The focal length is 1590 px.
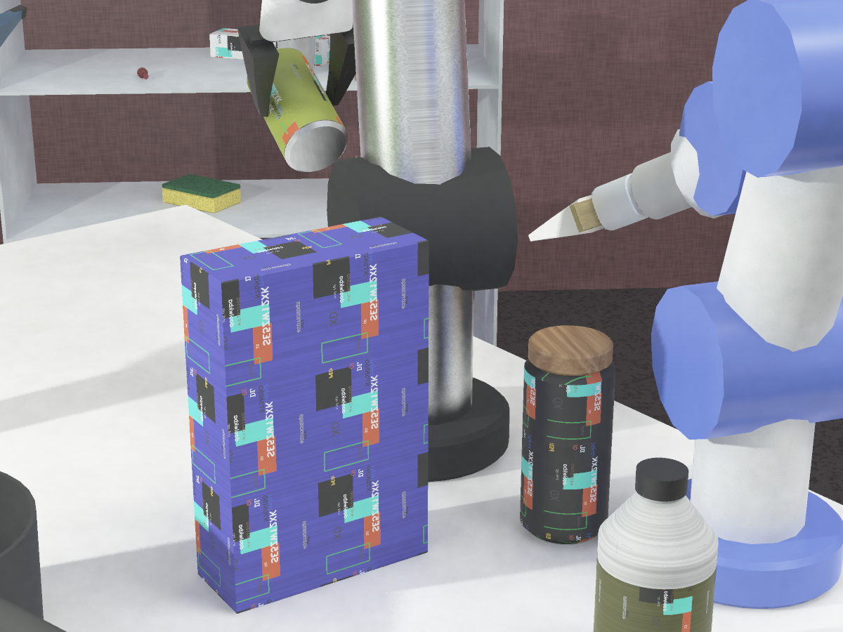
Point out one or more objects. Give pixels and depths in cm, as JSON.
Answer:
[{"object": "box", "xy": [307, 407], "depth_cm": 101.6}, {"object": "bottle", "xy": [656, 557], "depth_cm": 90.1}]

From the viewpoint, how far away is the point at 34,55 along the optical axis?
2485 millimetres

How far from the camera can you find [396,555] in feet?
3.60

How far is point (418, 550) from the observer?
110.6 cm

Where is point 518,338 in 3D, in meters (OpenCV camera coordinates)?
(0.194, 0.044, 3.163)

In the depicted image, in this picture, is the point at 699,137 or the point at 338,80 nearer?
the point at 699,137

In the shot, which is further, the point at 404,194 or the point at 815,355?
the point at 404,194

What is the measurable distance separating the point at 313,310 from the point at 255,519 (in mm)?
142

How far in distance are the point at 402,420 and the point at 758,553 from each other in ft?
0.82

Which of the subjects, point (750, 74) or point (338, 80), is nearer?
point (750, 74)

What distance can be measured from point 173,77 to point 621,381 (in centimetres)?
107.6

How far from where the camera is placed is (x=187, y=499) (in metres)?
1.18

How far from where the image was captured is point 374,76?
1.15 metres

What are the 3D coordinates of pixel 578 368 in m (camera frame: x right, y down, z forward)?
(0.106, 0.035, 1.070)

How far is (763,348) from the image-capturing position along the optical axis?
99.1cm

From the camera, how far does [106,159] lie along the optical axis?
324.4cm

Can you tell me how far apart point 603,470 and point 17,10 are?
0.85 meters

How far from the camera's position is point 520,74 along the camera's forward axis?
3.24m
